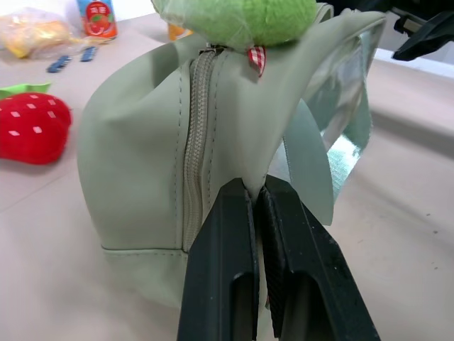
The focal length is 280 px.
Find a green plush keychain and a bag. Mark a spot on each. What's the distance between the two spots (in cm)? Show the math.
Green plush keychain: at (235, 24), depth ≈ 9.7 cm
Bag: at (189, 121), depth ≈ 10.6 cm
Difference across the image ≈ 3.6 cm
Depth difference = 10.6 − 9.7 = 0.9 cm
Total distance = √(difference across the image² + depth difference²) = √(3.6² + 0.9²) = 3.7 cm
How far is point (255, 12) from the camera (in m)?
0.09
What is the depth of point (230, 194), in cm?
8.4
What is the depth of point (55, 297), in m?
0.18
